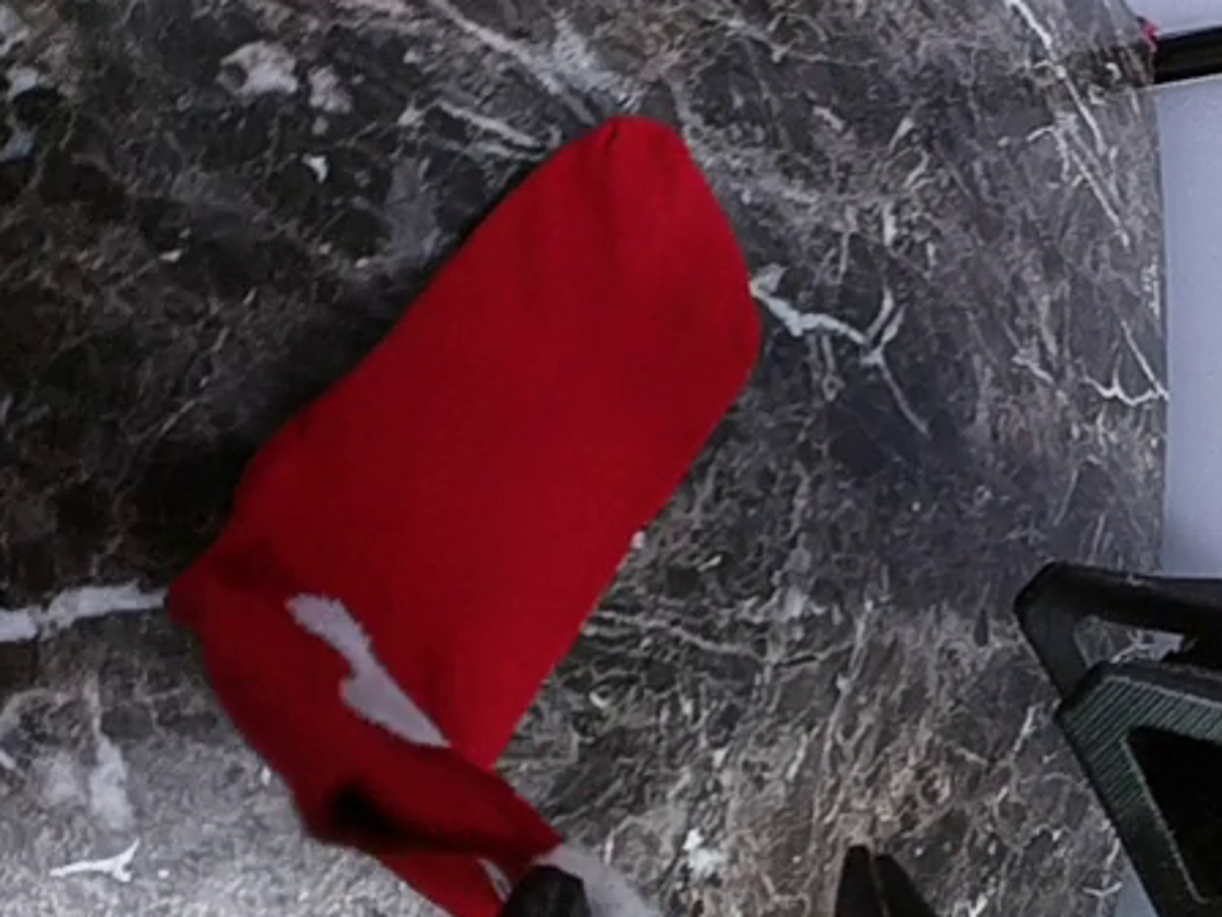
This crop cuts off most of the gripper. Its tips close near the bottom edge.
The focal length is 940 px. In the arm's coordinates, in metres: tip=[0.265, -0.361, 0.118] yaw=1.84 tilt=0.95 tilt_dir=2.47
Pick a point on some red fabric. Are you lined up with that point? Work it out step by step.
Red fabric: at (462, 495)
Going straight down, the gripper lands at: (445, 791)
Error right in the image ≈ 0.036 m
Error up in the image ≈ 0.043 m
Image right, in the arm's axes = (cos(yaw), sin(yaw)) = (cos(1.84), sin(1.84)) = (-0.266, 0.964)
Image up, in the arm's axes = (-sin(yaw), cos(yaw)) = (-0.964, -0.266)
Move = error right * image right + error up * image up = 0.036 * (-0.266, 0.964) + 0.043 * (-0.964, -0.266) = (-0.051, 0.023) m
Goal = tip + move = (0.265, -0.361) + (-0.051, 0.023) = (0.214, -0.338) m
Distance to move = sqrt((-0.051)^2 + 0.023^2) = 0.056 m
Lined up (within 0.02 m)? 0.056 >= 0.02, so no
